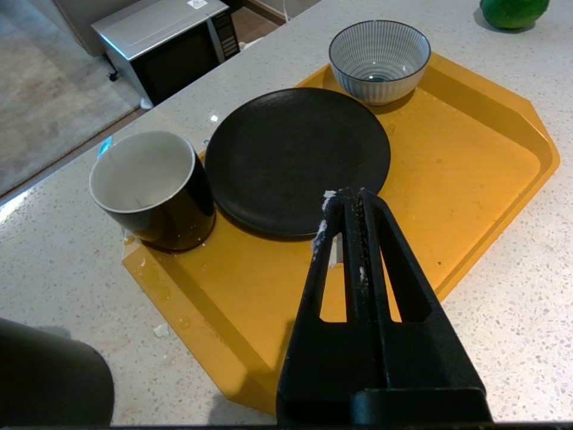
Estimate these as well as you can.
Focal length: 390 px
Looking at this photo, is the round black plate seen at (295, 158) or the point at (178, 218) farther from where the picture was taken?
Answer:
the round black plate seen at (295, 158)
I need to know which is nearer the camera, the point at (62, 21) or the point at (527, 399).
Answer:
the point at (527, 399)
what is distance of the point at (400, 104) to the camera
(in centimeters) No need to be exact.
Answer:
47cm
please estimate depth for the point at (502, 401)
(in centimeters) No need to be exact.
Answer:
29cm
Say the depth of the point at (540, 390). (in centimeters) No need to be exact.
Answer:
29cm
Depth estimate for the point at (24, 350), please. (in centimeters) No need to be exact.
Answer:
27cm
